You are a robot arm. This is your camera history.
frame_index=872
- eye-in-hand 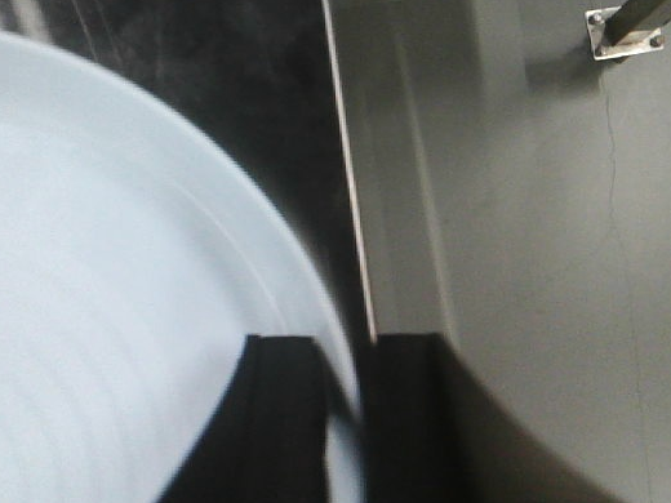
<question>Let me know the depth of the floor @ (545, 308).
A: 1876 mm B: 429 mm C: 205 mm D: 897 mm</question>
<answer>D</answer>
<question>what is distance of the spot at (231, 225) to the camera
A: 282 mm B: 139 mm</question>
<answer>B</answer>
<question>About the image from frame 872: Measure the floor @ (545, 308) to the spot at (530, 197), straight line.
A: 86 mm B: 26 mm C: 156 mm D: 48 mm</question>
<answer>C</answer>
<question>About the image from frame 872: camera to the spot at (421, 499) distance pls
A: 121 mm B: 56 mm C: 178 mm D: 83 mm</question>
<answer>D</answer>
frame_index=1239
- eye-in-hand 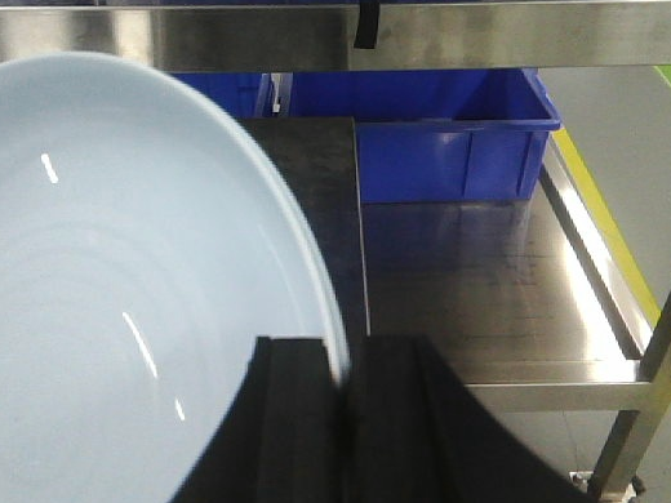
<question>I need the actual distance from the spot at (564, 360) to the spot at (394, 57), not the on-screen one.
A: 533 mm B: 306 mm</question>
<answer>A</answer>
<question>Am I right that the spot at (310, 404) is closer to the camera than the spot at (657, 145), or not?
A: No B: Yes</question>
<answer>B</answer>
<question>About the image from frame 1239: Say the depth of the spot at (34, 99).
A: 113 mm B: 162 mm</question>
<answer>B</answer>
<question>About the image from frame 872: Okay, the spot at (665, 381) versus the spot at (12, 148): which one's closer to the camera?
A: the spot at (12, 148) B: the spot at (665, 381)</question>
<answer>A</answer>
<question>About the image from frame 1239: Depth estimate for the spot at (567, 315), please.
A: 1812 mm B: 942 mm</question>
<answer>B</answer>
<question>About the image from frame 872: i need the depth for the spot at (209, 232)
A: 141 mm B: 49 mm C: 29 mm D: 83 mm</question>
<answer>A</answer>
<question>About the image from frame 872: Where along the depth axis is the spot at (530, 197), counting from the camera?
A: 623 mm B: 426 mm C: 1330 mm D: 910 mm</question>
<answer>D</answer>
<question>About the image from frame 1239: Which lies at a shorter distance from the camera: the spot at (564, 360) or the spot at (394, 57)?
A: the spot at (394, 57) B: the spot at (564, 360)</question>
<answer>A</answer>
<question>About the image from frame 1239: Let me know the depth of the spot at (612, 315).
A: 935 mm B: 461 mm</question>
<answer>A</answer>
